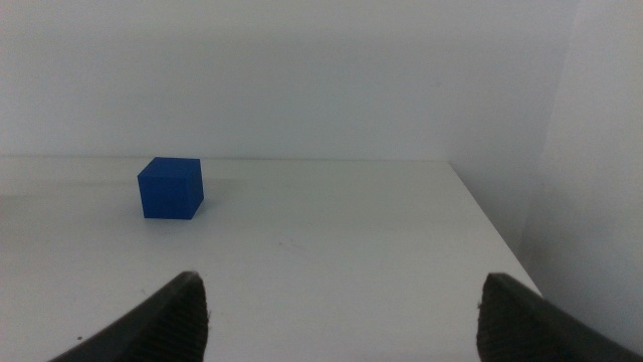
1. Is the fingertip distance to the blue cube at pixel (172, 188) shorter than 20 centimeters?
no
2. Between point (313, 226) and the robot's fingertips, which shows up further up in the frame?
point (313, 226)
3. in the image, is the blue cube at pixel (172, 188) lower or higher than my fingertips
higher
